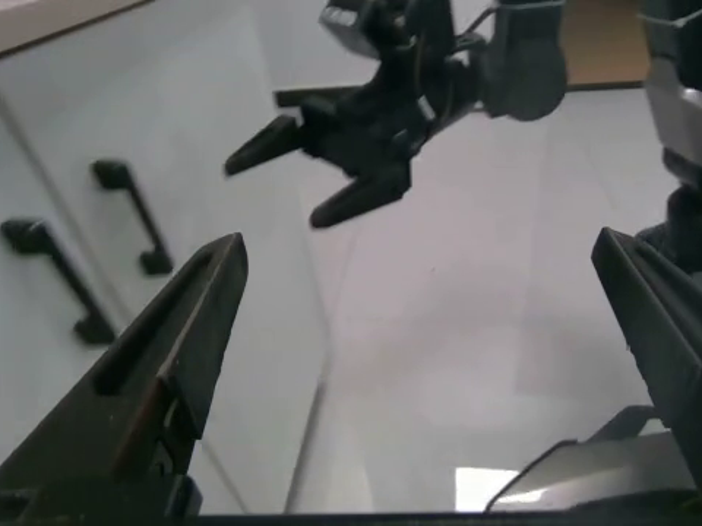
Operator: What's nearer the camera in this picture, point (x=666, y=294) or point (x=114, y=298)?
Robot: Point (x=666, y=294).
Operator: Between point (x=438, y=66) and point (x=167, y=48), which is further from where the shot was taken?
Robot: Point (x=167, y=48).
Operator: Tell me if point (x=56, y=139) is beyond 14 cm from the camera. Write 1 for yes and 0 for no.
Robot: 1
